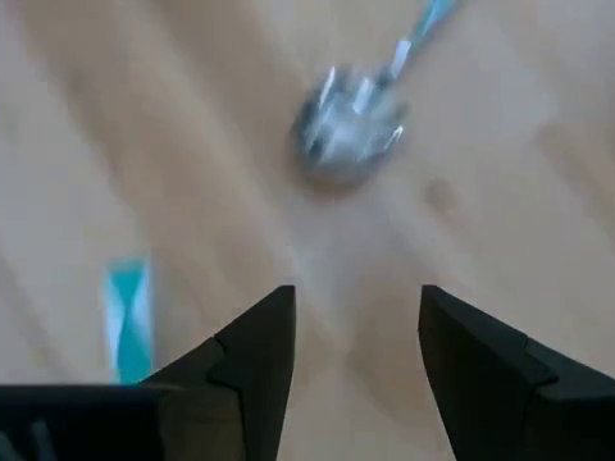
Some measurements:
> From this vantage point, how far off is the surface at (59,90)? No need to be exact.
About 16 cm
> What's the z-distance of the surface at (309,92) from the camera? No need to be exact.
About 17 cm
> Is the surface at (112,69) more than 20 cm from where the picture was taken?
No
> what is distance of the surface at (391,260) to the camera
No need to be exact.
About 16 cm
